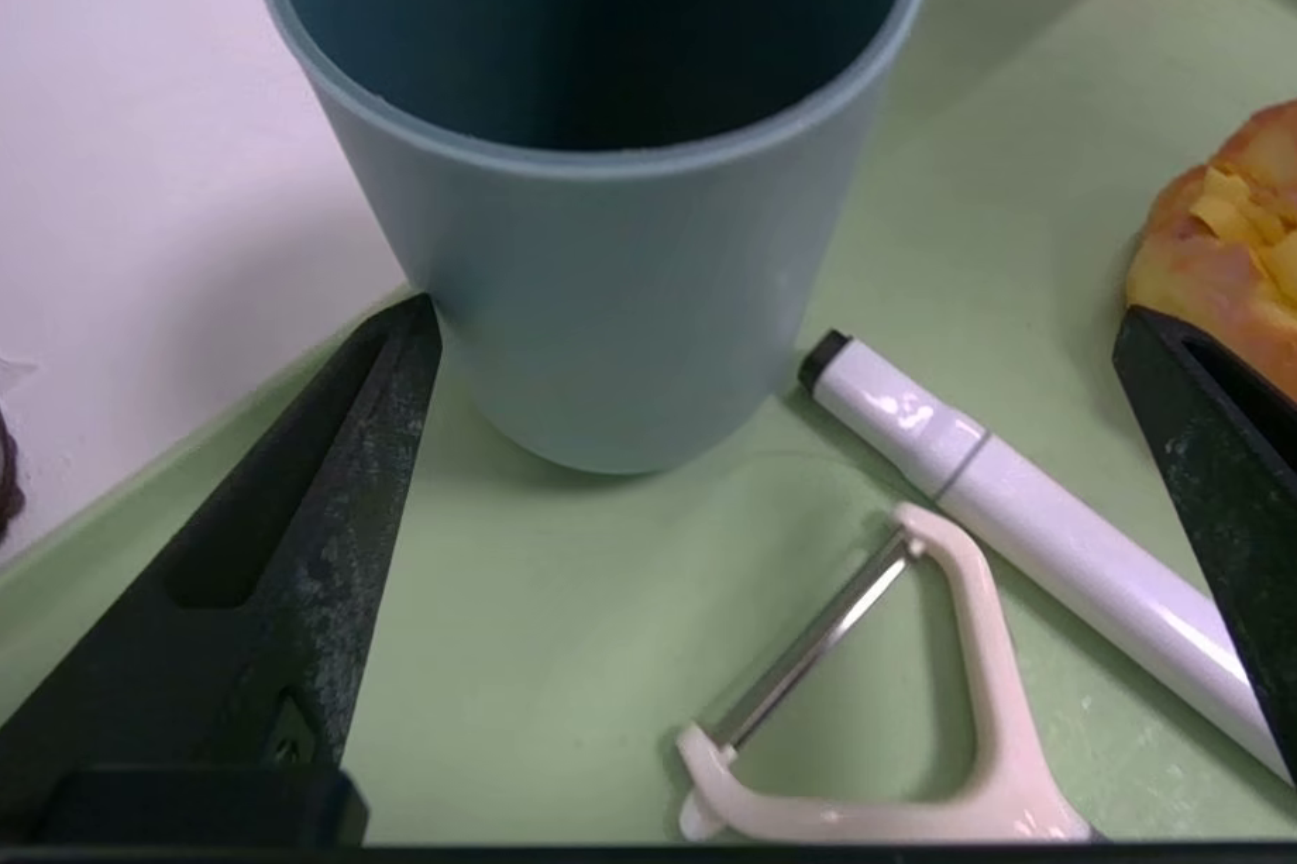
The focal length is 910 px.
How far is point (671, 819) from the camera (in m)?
0.156
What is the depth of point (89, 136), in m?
0.219
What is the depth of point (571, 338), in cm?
11.1
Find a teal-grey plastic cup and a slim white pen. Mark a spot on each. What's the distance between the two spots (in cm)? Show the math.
Teal-grey plastic cup: pixel (639, 274), depth ≈ 9.7 cm
Slim white pen: pixel (1073, 553), depth ≈ 16.5 cm
Offset across the image ≈ 8.6 cm
Depth offset = 16.5 - 9.7 = 6.8 cm
Total distance = sqrt(offset across the image^2 + depth offset^2) = sqrt(8.6^2 + 6.8^2) = 11.0 cm
